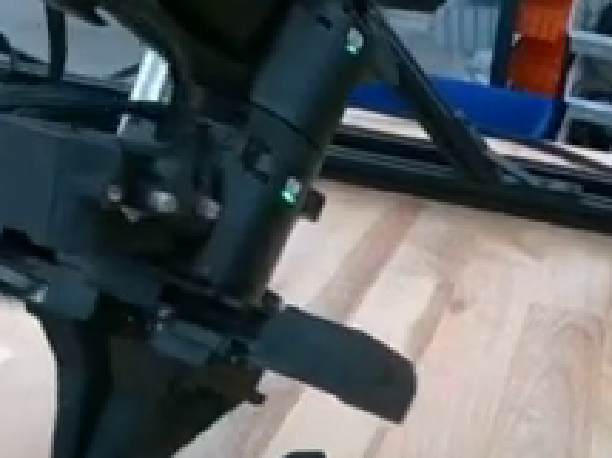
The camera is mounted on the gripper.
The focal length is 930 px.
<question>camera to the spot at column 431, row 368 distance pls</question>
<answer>47.4 centimetres</answer>
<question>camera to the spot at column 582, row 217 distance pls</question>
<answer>64.9 centimetres</answer>
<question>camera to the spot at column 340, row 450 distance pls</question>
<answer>40.9 centimetres</answer>
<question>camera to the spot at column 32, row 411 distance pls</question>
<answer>43.0 centimetres</answer>
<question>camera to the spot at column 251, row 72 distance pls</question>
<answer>32.9 centimetres</answer>
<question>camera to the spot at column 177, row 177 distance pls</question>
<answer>27.7 centimetres</answer>
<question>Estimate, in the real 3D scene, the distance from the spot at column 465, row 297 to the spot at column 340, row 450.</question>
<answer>17.2 centimetres</answer>
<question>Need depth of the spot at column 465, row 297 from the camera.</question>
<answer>54.8 centimetres</answer>
